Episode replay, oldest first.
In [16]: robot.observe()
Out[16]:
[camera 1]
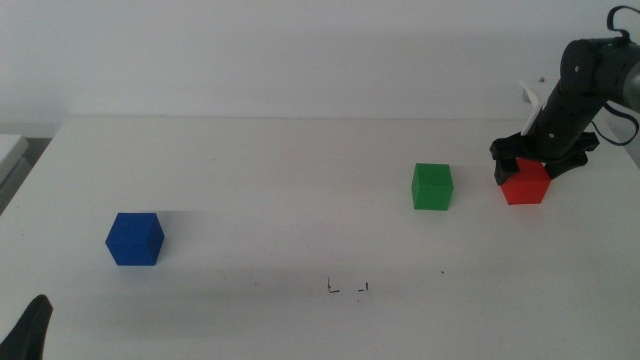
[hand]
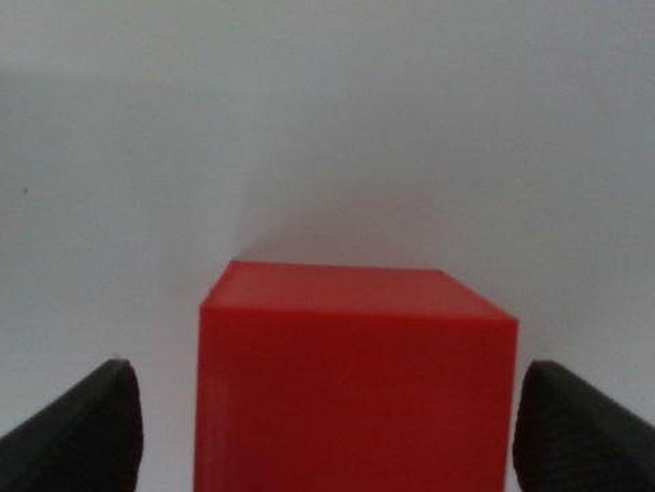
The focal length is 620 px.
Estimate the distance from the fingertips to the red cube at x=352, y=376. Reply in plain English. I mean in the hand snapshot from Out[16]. The gap is 3.0 cm.
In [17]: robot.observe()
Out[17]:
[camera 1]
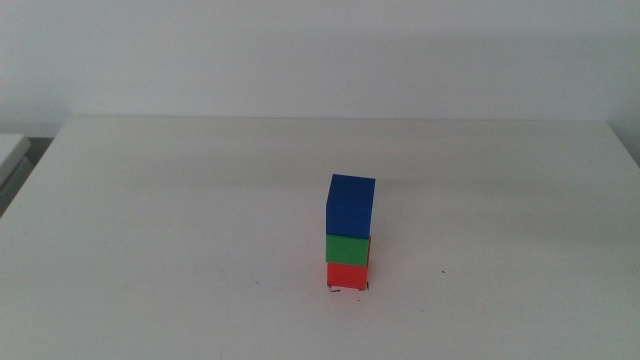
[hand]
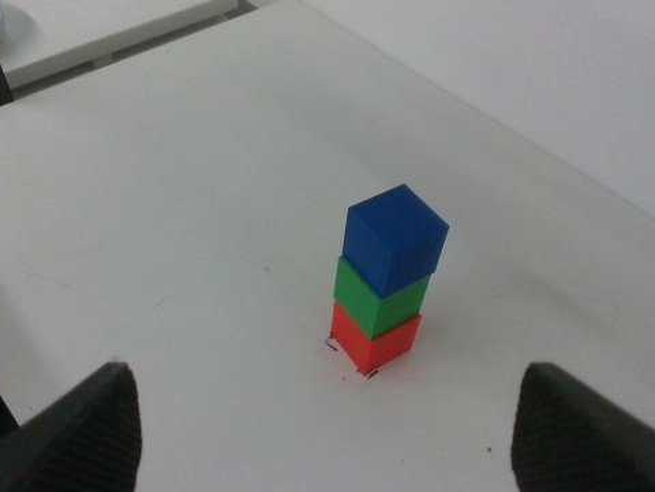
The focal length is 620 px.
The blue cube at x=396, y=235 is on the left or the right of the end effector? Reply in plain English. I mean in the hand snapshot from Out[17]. The blue cube at x=396, y=235? right.
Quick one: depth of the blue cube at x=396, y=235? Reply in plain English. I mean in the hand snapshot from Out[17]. About 39.8 cm from the camera.
